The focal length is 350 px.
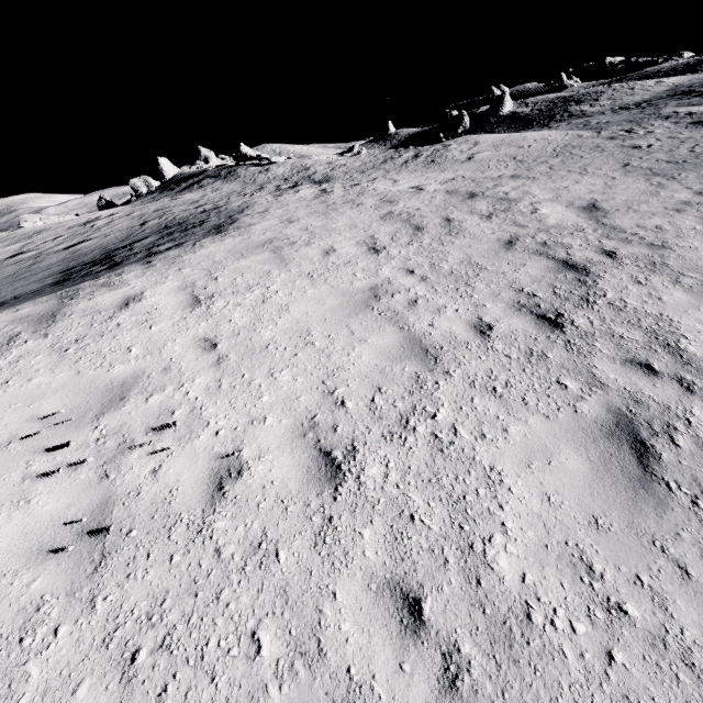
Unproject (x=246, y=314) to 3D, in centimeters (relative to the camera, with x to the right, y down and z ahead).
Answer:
(-179, -63, 599)

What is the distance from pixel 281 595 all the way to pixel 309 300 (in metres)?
4.54

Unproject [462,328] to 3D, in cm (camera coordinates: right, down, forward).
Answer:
(172, -35, 542)

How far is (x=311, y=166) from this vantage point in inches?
1091

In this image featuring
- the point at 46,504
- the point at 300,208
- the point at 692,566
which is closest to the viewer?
the point at 692,566

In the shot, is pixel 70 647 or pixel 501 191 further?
pixel 501 191

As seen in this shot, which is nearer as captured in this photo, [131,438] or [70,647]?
[70,647]

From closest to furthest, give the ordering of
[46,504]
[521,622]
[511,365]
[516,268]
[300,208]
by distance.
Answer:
[521,622], [46,504], [511,365], [516,268], [300,208]

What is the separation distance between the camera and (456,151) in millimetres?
23938

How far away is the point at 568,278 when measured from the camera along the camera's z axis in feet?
21.3

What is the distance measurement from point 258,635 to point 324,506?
1034 millimetres

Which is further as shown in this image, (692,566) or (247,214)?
(247,214)

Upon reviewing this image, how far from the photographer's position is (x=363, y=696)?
2258mm

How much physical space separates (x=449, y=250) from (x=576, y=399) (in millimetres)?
4895

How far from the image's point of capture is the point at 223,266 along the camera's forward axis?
7488 millimetres

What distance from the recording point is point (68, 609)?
8.93ft

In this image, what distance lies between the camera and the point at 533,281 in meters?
6.52

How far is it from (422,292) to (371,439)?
3.48 m

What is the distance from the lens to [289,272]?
284 inches

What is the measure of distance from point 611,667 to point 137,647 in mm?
3261

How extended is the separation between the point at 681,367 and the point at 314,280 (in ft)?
18.6

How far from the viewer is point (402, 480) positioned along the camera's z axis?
343 cm

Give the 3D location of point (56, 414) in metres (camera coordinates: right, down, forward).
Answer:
(-3.50, 0.75, 4.17)
